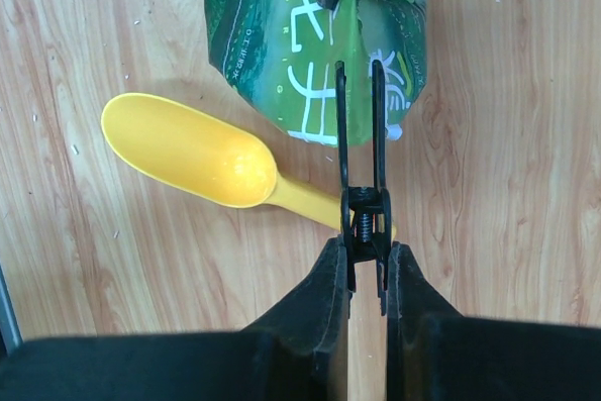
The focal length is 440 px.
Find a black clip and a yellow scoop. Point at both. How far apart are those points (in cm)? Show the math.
Black clip: at (366, 231), depth ≈ 13.8 cm
Yellow scoop: at (184, 147), depth ≈ 30.5 cm
Gap in the image plane ≈ 13.7 cm
Depth gap = 30.5 − 13.8 = 16.7 cm
Straight-line distance = √(gap in the image plane² + depth gap²) = √(13.7² + 16.7²) = 21.6 cm
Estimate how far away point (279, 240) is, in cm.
37.4
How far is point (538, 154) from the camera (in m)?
0.39
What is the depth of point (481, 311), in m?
0.42
